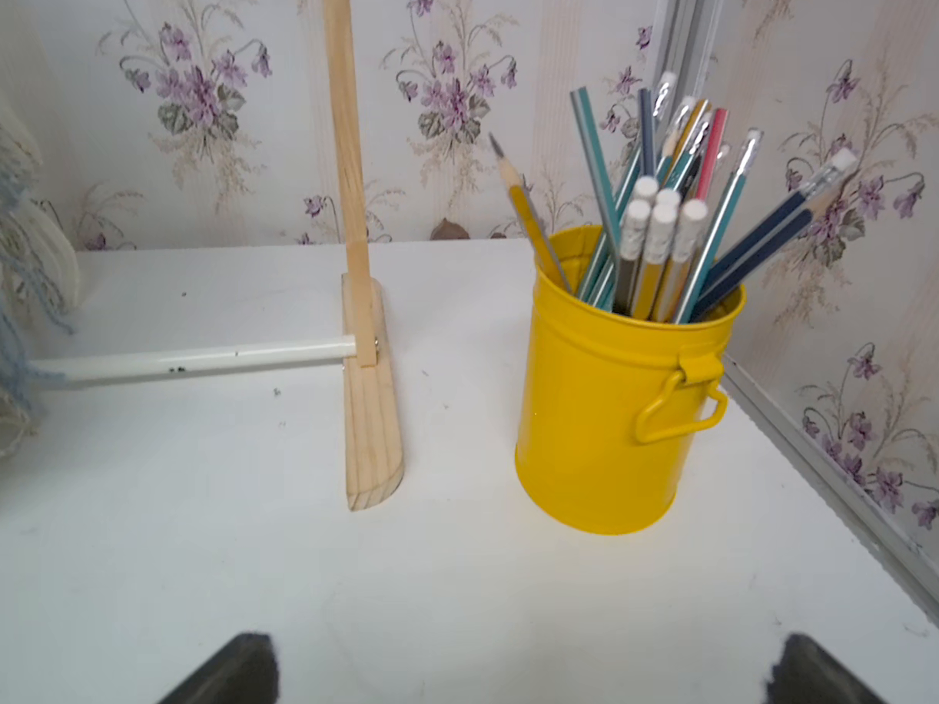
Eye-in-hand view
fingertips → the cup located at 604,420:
13.5 cm
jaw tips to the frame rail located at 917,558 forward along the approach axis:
18.2 cm
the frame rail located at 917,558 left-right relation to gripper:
Right
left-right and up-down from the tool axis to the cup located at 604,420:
Right by 3.8 cm / down by 2.9 cm
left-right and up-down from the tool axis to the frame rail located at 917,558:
Right by 25.5 cm / down by 15.8 cm
